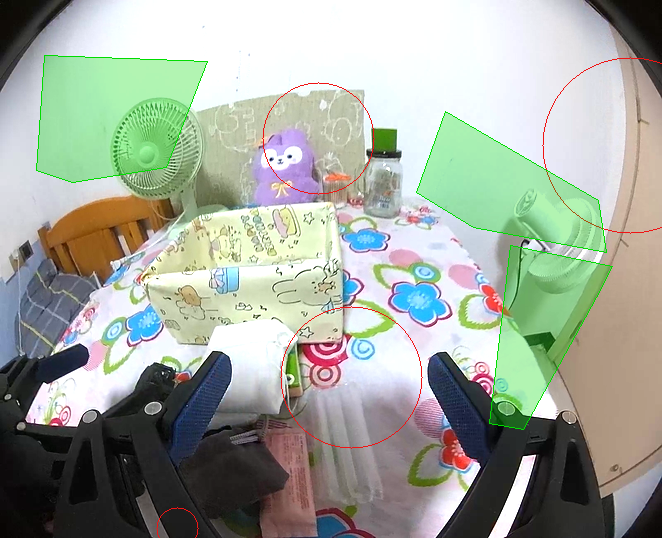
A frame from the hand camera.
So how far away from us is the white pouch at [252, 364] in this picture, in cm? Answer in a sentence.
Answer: It's roughly 17.6 cm from the lens.
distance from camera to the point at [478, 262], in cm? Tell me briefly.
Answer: 72.2 cm.
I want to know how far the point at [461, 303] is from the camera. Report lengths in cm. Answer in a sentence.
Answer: It's 29.3 cm away.
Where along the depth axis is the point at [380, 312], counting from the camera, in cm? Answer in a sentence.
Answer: It's 29.2 cm away.
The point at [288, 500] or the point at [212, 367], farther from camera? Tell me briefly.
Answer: Looks like the point at [288, 500].
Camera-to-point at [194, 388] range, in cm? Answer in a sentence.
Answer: It's 7.8 cm away.
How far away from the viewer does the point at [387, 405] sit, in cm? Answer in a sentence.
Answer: It's roughly 19.7 cm from the lens.
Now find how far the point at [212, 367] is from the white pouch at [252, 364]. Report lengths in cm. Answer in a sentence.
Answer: My estimate is 8.6 cm.
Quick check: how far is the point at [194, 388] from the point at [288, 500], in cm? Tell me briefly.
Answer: 12.6 cm
